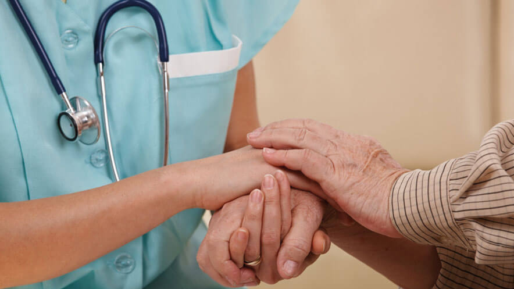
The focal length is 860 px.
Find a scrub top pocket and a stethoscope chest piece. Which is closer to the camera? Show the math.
Scrub top pocket: at (202, 100), depth ≈ 99.6 cm
Stethoscope chest piece: at (79, 122), depth ≈ 89.2 cm
Comparison: 89.2 < 99.6
Closer to the camera: stethoscope chest piece
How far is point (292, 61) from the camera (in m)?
1.428
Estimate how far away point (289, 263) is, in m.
0.927
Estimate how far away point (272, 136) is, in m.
0.972
